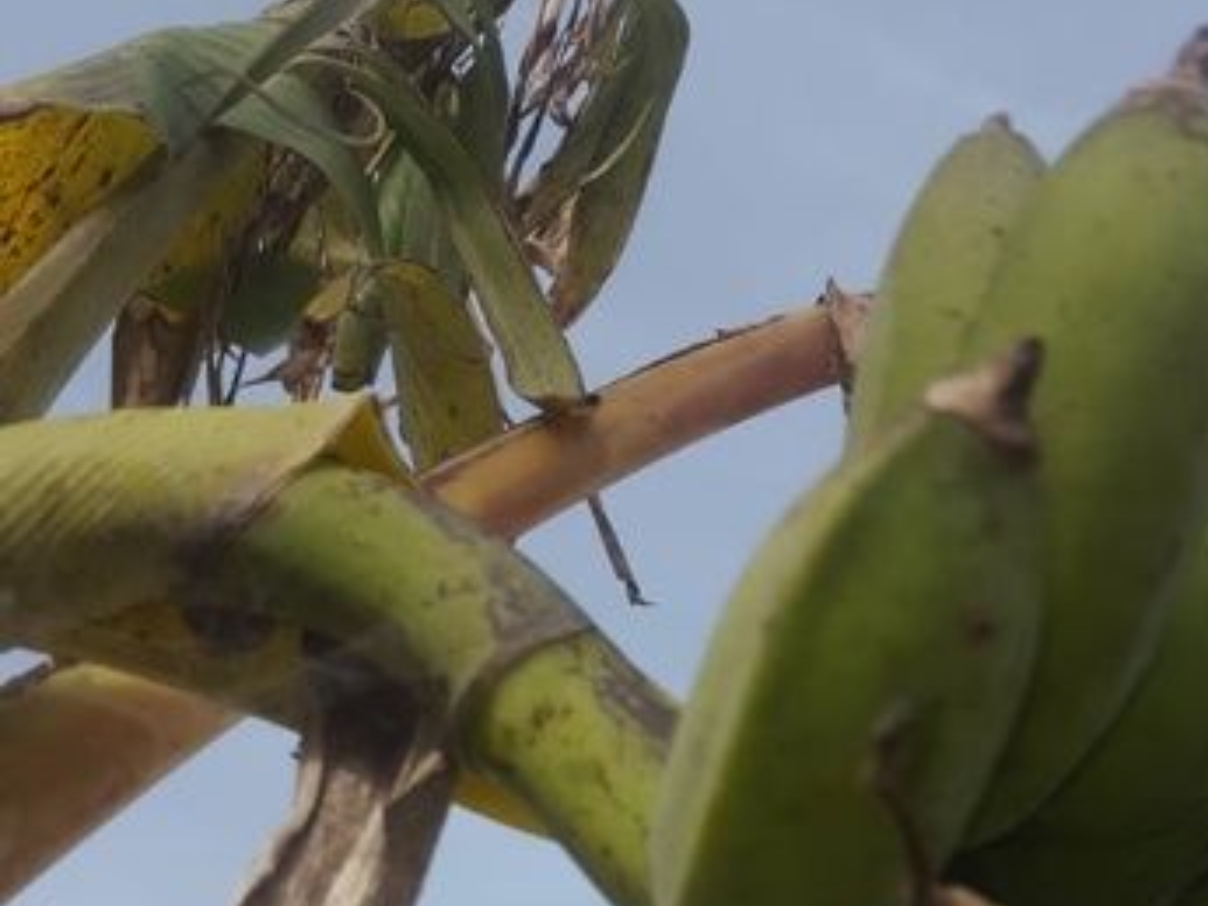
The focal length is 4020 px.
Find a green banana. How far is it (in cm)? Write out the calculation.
Location: (1125, 390)
Edge pixels: (1034, 809), (1195, 33)
Size in pixels = √((1195 − 1034)² + (809 − 33)²) = 793 px
Actual size ≈ 12.5 cm
Distance from the camera = focal length × actual size / size in pixels = 4020 × 12.5 / 793 = 63.4 cm
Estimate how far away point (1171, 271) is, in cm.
62.9
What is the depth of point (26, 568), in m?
0.758
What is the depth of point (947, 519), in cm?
60.5
